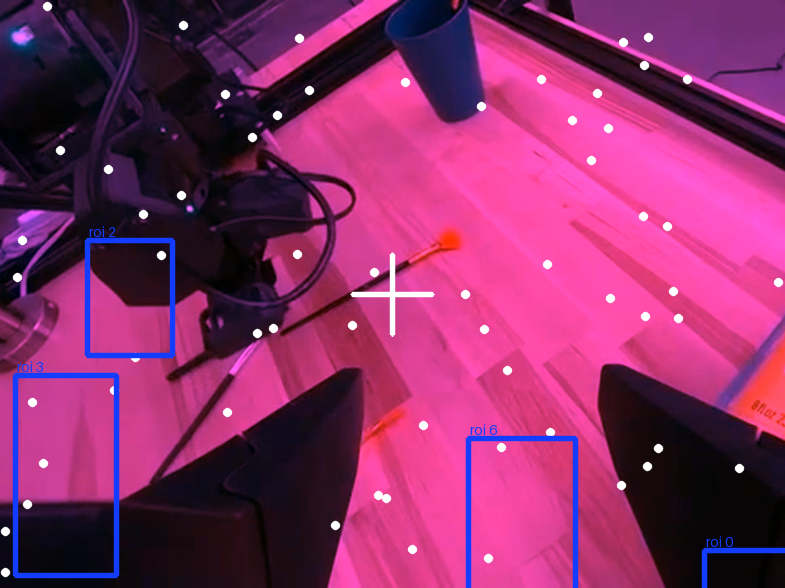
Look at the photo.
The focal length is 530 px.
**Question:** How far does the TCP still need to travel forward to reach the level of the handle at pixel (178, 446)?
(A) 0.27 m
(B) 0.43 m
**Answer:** (A) 0.27 m

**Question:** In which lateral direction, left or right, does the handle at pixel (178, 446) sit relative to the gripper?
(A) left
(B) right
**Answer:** (A) left

